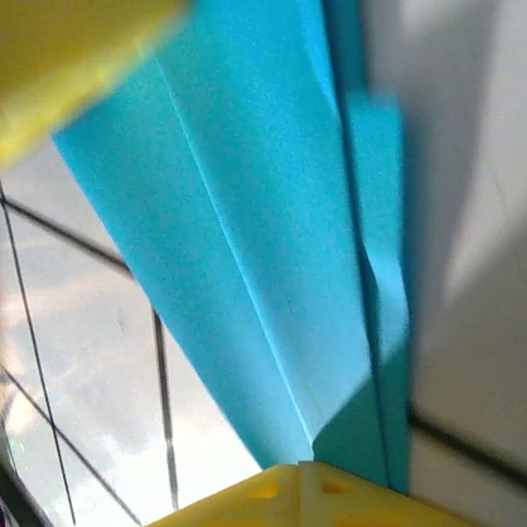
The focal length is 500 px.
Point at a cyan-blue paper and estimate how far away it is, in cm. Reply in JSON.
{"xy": [207, 164], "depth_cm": 8.4}
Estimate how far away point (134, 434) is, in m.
0.153
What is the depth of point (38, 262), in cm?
16.9
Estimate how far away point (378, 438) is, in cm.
7.7
